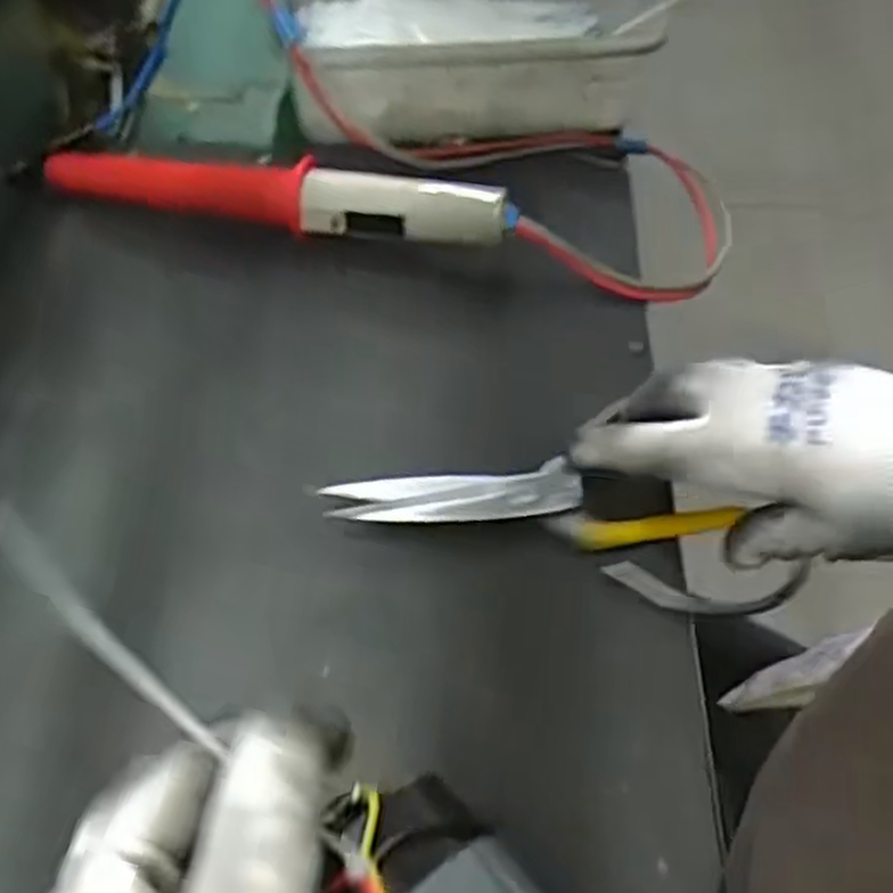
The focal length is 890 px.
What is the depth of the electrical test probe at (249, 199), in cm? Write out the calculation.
Edge pixels: (51, 158), (510, 228)
True span ~ 24.3 cm
Span in pixels = sqrt((510 - 51)**2 + (228 - 158)**2) = 464 px
Distance = focal length * true span / span in pixels = 890 * 24.3 / 464 = 46.6 cm
